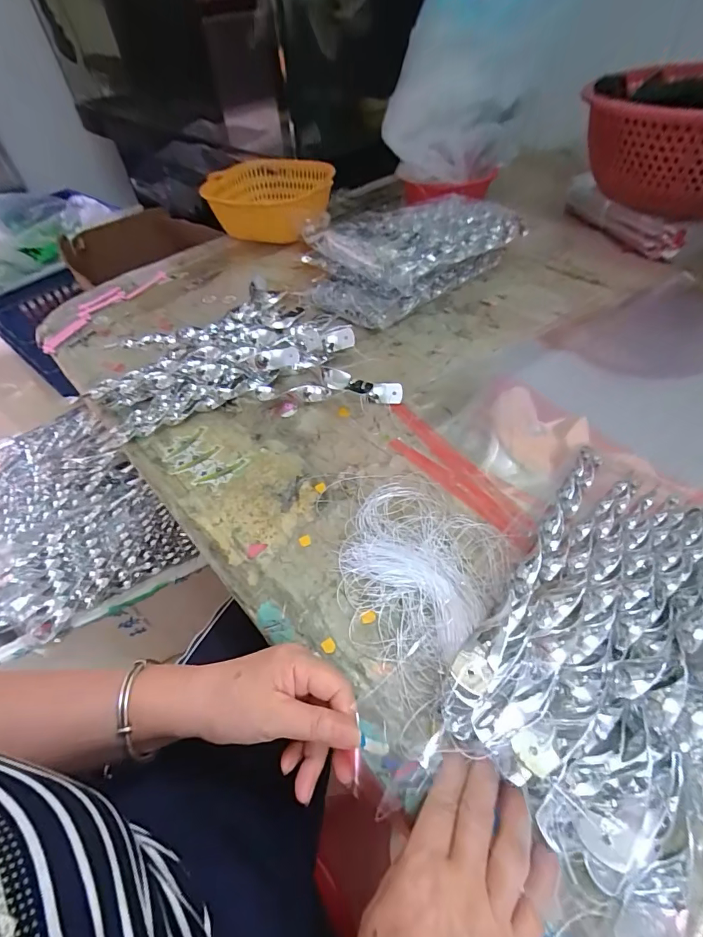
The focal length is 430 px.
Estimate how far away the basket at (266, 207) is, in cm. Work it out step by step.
Endpoints: (199, 191), (331, 191)
True span ≈ 26.0 cm
Apparent span = 331 − 199 = 132 px
Distance from the camera = focal length × true span ÷ apparent span = 430 × 26.0 ÷ 132 = 84.7 cm
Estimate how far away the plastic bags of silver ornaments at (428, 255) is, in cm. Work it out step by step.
Endpoints: (320, 268), (525, 230)
True span ≈ 32.8 cm
Apparent span = √((525 − 320)² + (268 − 230)²) = 208 px
Distance from the camera = focal length × true span ÷ apparent span = 430 × 32.8 ÷ 208 = 67.8 cm
